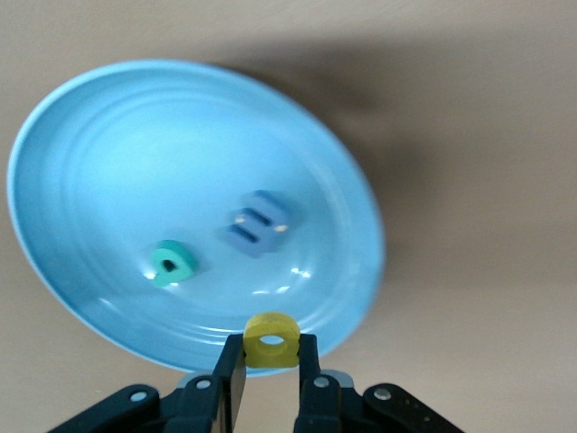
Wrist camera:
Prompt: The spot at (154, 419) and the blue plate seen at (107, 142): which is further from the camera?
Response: The blue plate seen at (107, 142) is the more distant one.

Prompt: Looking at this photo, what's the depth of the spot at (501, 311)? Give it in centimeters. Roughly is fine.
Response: Maybe 22 cm.

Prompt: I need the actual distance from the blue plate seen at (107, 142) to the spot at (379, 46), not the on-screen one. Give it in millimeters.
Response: Roughly 141 mm in a straight line.

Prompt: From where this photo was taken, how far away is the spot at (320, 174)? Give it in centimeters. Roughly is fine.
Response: 18 cm from the camera.

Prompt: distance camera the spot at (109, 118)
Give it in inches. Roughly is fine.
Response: Close to 7 in.

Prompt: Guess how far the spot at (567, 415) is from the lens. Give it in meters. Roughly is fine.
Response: That's 0.27 m.

